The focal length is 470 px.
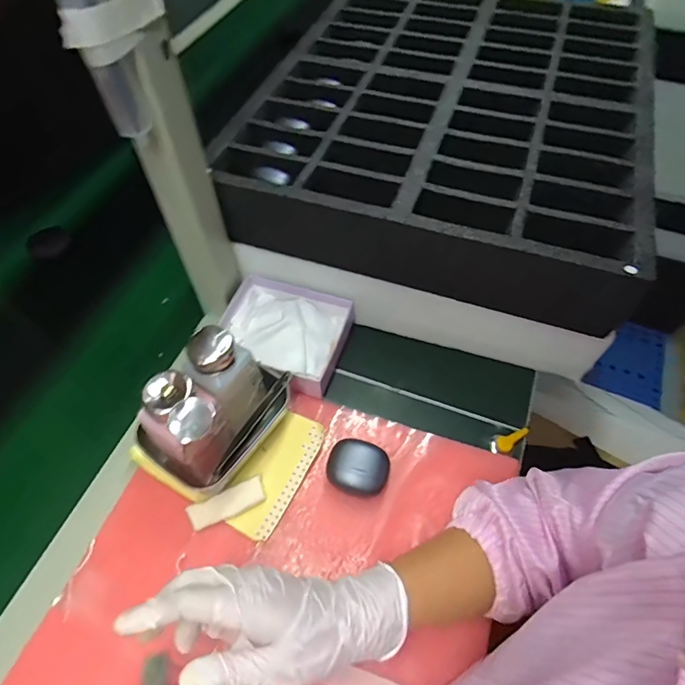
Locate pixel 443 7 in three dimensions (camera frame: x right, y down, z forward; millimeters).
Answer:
(130, -437, 629)

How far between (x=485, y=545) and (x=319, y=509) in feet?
0.493

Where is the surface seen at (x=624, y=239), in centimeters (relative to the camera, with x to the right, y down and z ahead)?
(24.3, -8.9, 41.8)

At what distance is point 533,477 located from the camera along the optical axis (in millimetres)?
396

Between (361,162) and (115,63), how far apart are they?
0.237 m

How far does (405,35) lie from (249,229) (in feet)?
1.145

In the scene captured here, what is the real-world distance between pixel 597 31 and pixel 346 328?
1.598ft

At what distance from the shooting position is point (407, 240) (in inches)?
17.20

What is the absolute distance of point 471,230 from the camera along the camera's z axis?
1.357 feet

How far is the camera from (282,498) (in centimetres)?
43.2

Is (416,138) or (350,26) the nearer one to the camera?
(416,138)

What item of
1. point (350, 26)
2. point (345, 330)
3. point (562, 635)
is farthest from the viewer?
point (350, 26)

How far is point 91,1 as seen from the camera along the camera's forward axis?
11.11 inches

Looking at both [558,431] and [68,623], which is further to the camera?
[558,431]

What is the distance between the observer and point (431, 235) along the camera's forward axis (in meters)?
0.421

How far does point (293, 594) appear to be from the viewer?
298 millimetres

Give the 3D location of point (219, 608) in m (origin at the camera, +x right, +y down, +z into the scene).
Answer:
(-0.075, 0.162, 0.275)

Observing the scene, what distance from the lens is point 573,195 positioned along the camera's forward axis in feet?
1.462

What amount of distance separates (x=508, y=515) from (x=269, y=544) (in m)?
0.206

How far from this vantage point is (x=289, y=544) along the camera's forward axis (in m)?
0.414

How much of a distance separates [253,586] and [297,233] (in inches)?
13.02

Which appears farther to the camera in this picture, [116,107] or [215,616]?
[116,107]

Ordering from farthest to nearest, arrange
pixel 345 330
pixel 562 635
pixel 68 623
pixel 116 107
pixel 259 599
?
pixel 345 330 > pixel 68 623 > pixel 116 107 > pixel 259 599 > pixel 562 635
